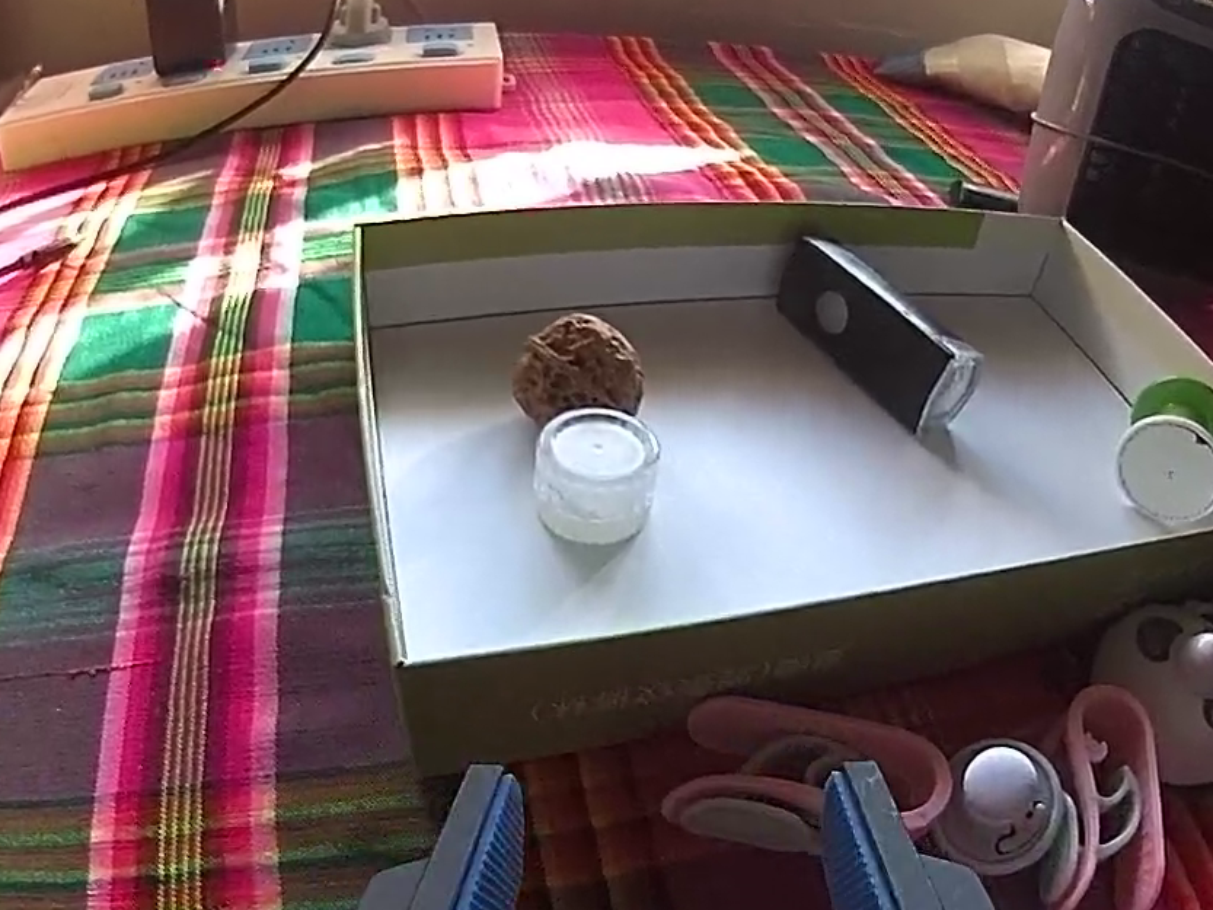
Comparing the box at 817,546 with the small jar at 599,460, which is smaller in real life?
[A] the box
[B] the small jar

[B]

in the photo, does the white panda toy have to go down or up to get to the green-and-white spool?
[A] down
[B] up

[B]

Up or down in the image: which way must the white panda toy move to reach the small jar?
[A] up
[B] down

[A]

